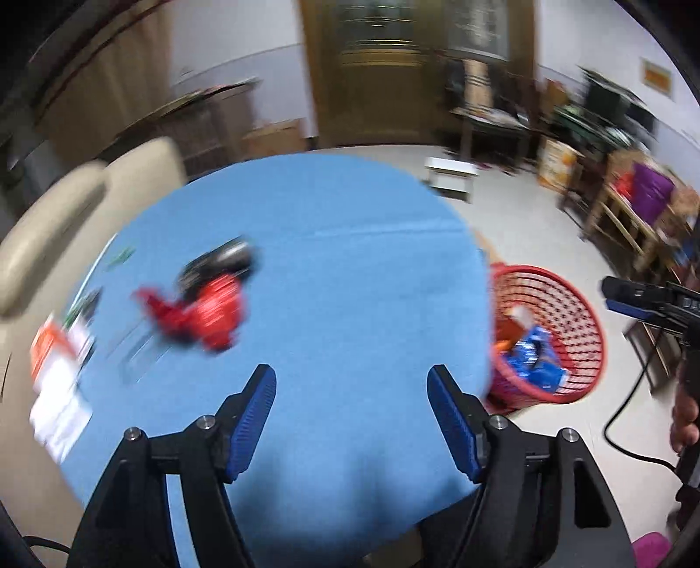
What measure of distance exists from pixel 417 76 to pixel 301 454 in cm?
274.1

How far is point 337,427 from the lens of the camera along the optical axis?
0.22 meters

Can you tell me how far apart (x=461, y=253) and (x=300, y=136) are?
228.7cm

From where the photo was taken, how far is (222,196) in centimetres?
54.6

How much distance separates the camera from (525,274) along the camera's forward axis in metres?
0.39

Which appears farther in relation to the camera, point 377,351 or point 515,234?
point 515,234

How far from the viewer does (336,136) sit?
230.3cm

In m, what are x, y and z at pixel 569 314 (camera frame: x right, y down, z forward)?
(0.386, 0.026, 0.350)

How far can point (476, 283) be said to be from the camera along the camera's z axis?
1.023 ft

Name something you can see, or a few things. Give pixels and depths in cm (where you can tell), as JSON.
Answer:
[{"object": "blue counter", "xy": [350, 271], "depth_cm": 34.2}, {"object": "crumpled red wrapper", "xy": [205, 313], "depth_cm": 26.6}, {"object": "white-and-orange packet", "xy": [59, 372]}]

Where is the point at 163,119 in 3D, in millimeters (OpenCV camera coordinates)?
(-1485, -1446, 1394)

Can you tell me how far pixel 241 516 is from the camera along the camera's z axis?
0.16m

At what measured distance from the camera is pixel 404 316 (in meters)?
0.29

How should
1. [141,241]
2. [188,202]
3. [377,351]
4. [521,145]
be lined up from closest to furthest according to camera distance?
[377,351]
[141,241]
[188,202]
[521,145]

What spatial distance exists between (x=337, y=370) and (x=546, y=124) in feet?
9.69

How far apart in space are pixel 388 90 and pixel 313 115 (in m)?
0.74

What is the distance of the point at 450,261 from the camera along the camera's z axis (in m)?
0.34

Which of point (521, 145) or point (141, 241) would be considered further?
point (521, 145)
